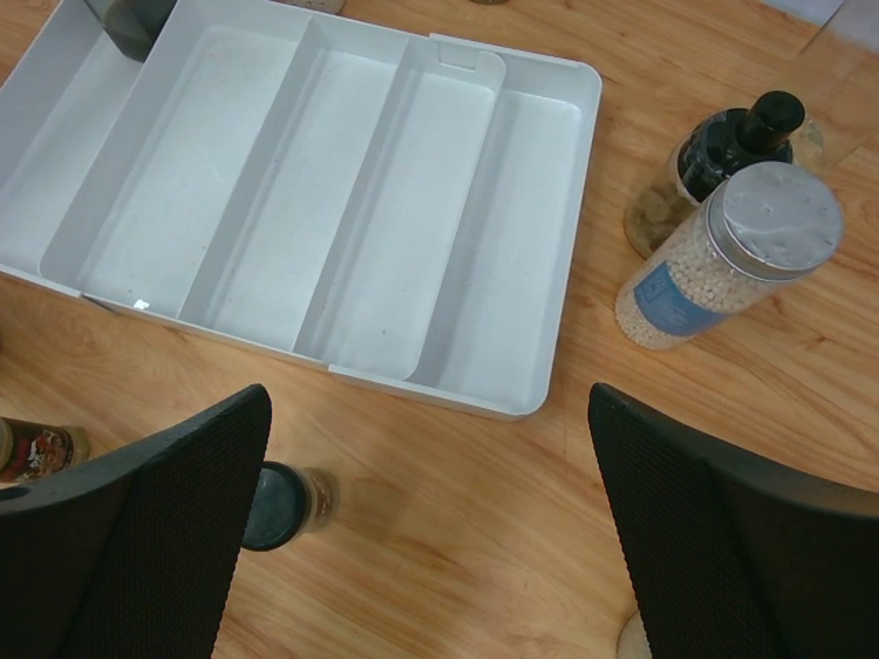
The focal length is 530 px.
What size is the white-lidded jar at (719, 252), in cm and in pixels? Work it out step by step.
True span ≈ 14.8 cm
Edge pixels: (616, 310), (831, 191)
Span in the image = √((831 − 616)² + (310 − 191)²) = 246 px
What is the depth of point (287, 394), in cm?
36.8
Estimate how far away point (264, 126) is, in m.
0.41
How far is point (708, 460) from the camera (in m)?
0.09
